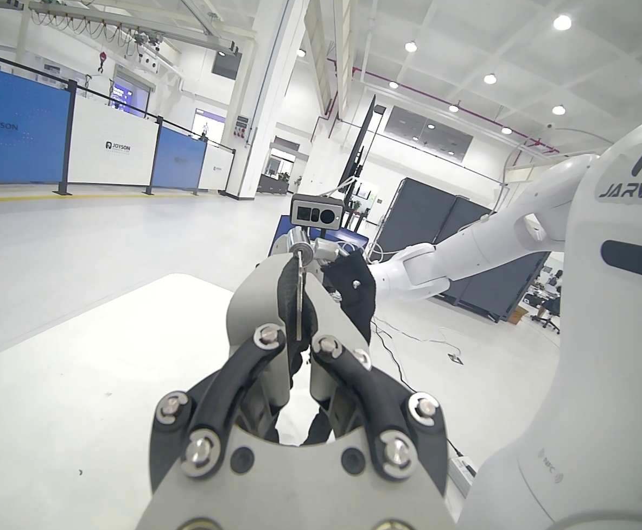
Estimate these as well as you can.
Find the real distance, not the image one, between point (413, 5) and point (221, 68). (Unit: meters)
3.862
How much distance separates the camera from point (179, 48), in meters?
5.369
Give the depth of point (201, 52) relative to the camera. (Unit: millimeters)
5391
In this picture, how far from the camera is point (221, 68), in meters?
5.441
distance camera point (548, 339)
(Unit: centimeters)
423.4
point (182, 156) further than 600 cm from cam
No
